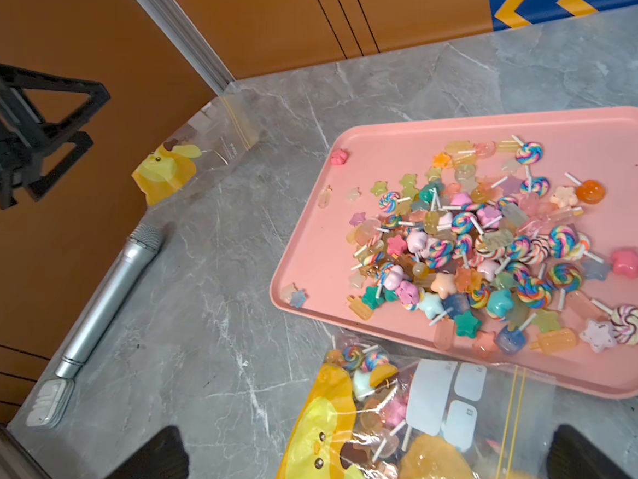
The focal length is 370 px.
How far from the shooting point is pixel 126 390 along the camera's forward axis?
0.528 m

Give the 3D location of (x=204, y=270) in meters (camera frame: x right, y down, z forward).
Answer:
(-0.164, 0.042, 0.571)

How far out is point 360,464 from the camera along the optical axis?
28.7cm

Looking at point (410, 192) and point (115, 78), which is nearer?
point (410, 192)

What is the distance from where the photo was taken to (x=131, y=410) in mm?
504

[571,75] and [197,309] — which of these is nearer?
[571,75]

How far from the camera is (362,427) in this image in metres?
0.299

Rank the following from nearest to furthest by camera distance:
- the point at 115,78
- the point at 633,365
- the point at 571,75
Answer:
the point at 633,365 → the point at 571,75 → the point at 115,78

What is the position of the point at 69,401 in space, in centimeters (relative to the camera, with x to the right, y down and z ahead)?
(-35.0, 21.5, 57.9)

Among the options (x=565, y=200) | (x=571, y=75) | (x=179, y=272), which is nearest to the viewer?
(x=565, y=200)

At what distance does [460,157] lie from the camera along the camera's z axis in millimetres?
421

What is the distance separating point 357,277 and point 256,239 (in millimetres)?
192

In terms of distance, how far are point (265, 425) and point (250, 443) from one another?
0.022 meters

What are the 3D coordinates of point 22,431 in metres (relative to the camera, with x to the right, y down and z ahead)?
(-0.426, 0.261, 0.600)

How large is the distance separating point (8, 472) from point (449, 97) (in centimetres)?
77.5

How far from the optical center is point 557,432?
0.281 feet

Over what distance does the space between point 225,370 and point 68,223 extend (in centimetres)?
45.1

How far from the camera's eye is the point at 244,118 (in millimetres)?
652

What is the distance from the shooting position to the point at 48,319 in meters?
0.705

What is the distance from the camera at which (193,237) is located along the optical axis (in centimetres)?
62.7

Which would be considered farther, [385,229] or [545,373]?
[385,229]

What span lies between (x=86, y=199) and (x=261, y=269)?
0.418m

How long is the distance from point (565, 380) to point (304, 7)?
2.167 ft
